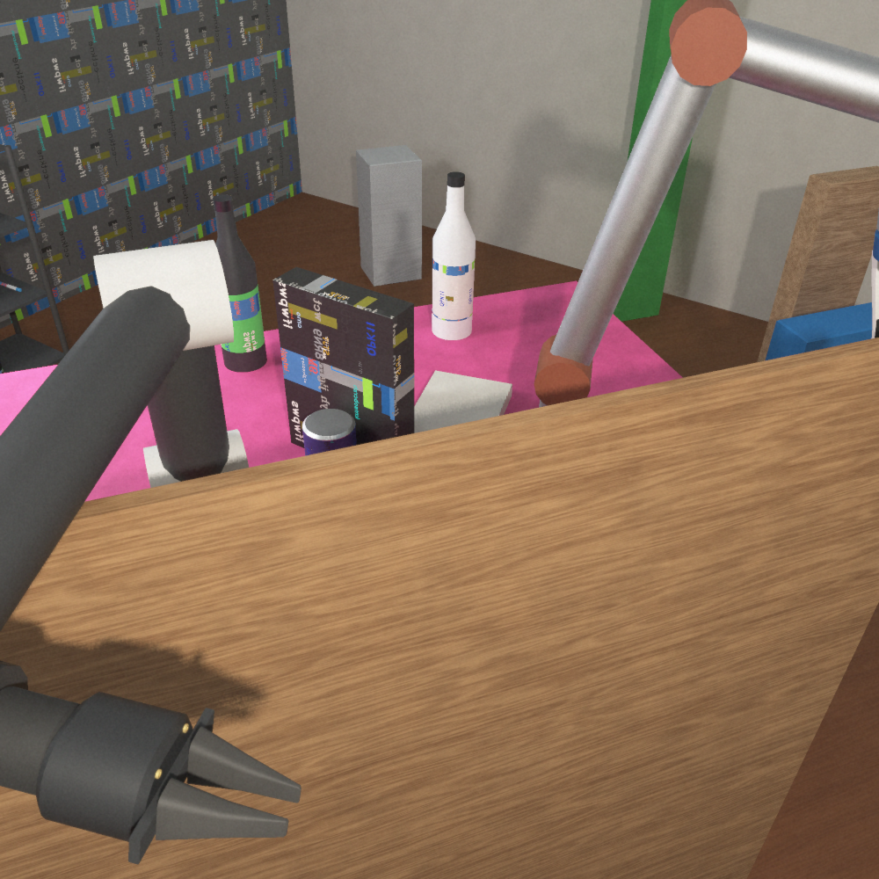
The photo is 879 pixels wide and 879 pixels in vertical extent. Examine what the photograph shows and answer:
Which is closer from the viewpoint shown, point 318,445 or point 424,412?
point 318,445

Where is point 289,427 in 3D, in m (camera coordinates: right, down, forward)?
(-0.232, -0.018, 1.308)

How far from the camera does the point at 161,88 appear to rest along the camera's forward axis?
3.57 m

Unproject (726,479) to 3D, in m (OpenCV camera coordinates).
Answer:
(0.303, 0.042, 0.895)

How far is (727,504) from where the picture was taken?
92.2 centimetres

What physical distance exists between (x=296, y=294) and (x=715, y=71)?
58.1cm

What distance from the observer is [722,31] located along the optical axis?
2.873 ft

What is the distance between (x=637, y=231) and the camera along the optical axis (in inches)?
40.64

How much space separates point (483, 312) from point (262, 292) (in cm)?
213.3

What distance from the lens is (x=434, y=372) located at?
4.757ft

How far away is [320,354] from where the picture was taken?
46.61 inches

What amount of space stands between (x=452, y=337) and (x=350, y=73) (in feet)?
9.46

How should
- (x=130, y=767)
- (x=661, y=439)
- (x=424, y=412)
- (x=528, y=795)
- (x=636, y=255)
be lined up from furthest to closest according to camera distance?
(x=424, y=412) → (x=528, y=795) → (x=636, y=255) → (x=661, y=439) → (x=130, y=767)

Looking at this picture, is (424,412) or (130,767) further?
(424,412)

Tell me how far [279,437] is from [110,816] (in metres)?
0.92

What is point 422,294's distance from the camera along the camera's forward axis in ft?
11.85

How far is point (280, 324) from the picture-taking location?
119.6 cm

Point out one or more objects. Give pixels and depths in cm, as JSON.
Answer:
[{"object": "box", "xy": [345, 354], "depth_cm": 115.6}]
